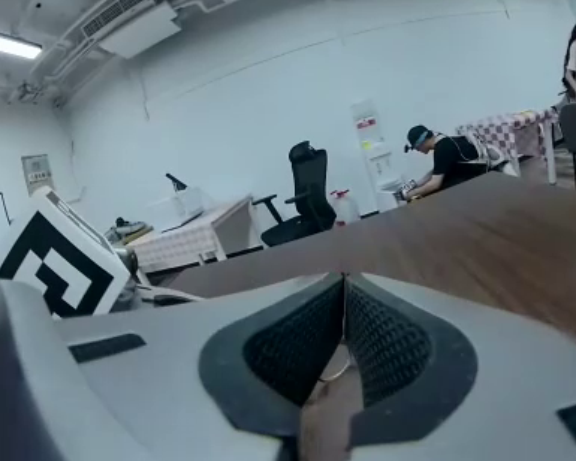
Operator: How far are pixel [198, 204] and pixel [220, 183] from each other? Use m. Answer in JSON.
Robot: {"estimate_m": 0.49}
Operator: I need the actual distance from pixel [448, 160] to pixel [163, 72], not the on-screen one. Use m. Answer in JSON.
Robot: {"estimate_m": 3.29}
Operator: From the viewpoint of this shot, is pixel [163, 72] under 5.4 metres away? Answer in JSON.
Robot: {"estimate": true}
Operator: How far is pixel [220, 183] from me, looking through this camera? Use m. Answer in JSON.
Robot: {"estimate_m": 2.63}
Operator: Would pixel [448, 160] be farther from the viewpoint than pixel [356, 6]? Answer in JSON.
Robot: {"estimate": false}
Operator: Tell me the distance from the viewpoint to pixel [476, 27]. Use m. Answer in JSON.
Robot: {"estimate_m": 1.32}
Operator: So how far away from us is pixel [198, 204] in this picture? Use m. Answer in JSON.
Robot: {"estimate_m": 2.24}
